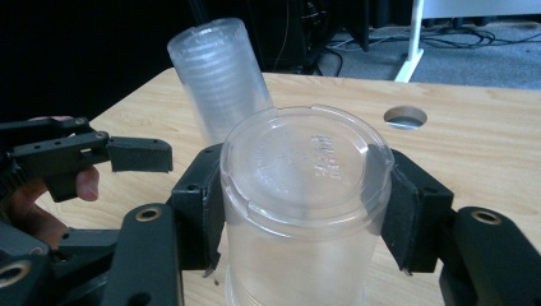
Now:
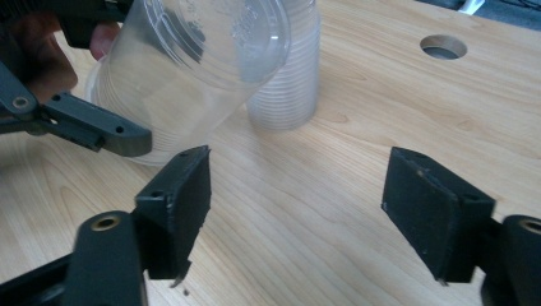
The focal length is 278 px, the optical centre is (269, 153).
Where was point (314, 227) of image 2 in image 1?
out of view
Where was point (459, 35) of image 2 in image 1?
[415, 103]
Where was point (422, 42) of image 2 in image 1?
[385, 116]
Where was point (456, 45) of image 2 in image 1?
[415, 112]
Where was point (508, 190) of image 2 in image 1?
hidden
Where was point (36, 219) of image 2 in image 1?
out of view
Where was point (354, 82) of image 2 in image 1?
hidden
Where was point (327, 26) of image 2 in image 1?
hidden
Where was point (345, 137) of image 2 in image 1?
hidden
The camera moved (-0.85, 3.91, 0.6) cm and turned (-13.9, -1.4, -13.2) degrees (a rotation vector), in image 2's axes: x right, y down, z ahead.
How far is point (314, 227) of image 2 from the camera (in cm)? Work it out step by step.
In image 1: out of view, so can't triangulate
Depth by eye ≈ 20.9 cm
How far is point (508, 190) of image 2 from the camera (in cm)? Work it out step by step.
In image 1: hidden, so can't triangulate
Depth by eye ≈ 21.2 cm
